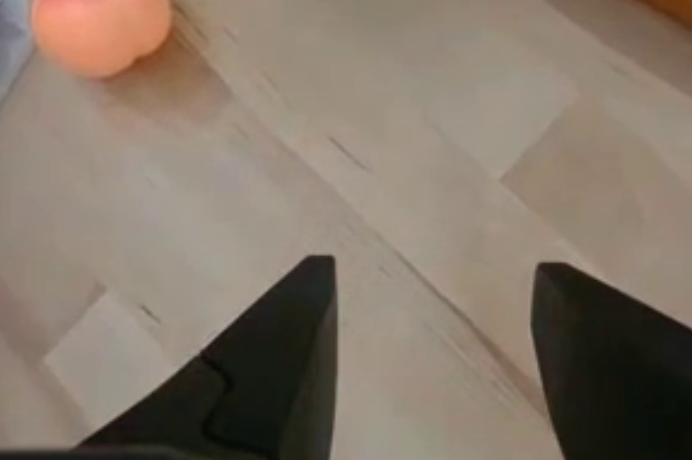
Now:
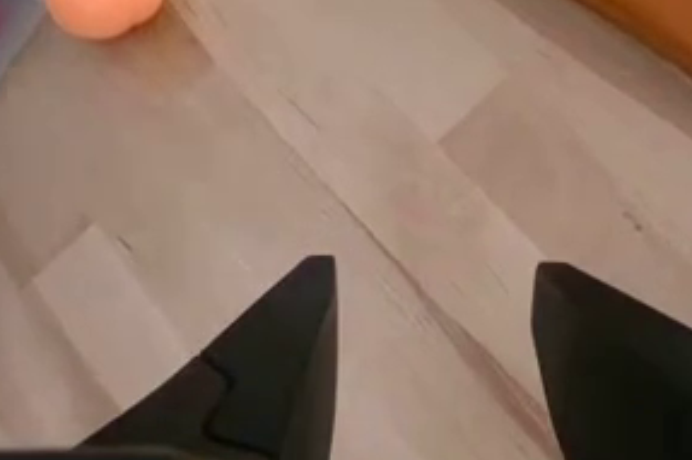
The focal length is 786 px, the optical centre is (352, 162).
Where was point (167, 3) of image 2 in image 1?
[175, 30]
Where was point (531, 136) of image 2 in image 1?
[610, 166]
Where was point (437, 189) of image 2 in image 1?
[506, 232]
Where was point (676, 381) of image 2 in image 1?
on the gripper
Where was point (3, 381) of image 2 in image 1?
out of view
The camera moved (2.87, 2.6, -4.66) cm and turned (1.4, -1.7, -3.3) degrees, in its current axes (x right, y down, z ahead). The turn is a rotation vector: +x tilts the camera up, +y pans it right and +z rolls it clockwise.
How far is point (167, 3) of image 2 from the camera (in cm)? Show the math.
Same point in image 1: (175, 30)
Lens distortion: small
Corrected for the turn = (175, 30) rotated by (-1.4, 1.7, 3.3) degrees = (207, 41)
Shift in x = 207 - 167 = 40 px
Pixels from centre = 207 - 352 = -145 px
Depth = (focal length * move right - pixels from centre * move ahead) / shift = (786 * 2.87 - (-145) * (-4.66)) / 40 = (2255.82 - 675.7) / 40 = 1580.12 / 40 = 39.5 cm
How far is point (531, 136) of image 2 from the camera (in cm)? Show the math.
Same point in image 1: (610, 166)
Lens distortion: small
Corrected for the turn = (610, 166) rotated by (-1.4, 1.7, 3.3) degrees = (635, 201)
Shift in x = 635 - 531 = 104 px
Pixels from centre = 635 - 352 = 283 px
Depth = (focal length * move right - pixels from centre * move ahead) / shift = (786 * 2.87 - 283 * (-4.66)) / 104 = (2255.82 - (-1318.78)) / 104 = 3574.6 / 104 = 34.4 cm
